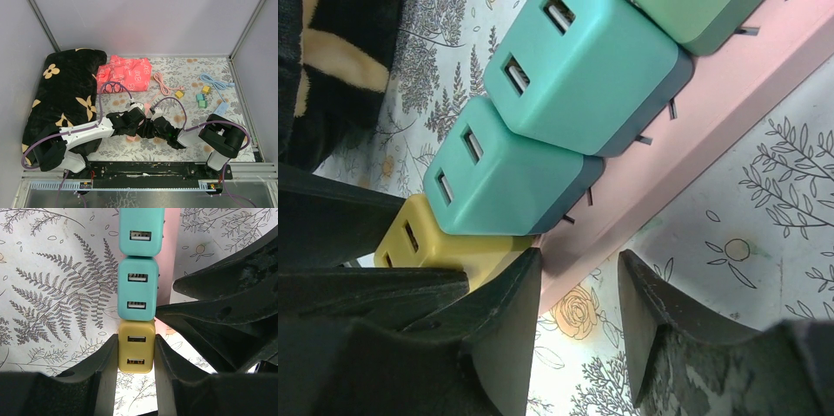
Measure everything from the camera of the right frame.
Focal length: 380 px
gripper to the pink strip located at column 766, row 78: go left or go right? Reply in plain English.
Right, judging by the image.
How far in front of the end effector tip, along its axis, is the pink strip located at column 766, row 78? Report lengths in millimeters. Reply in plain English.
Looks like 11mm.
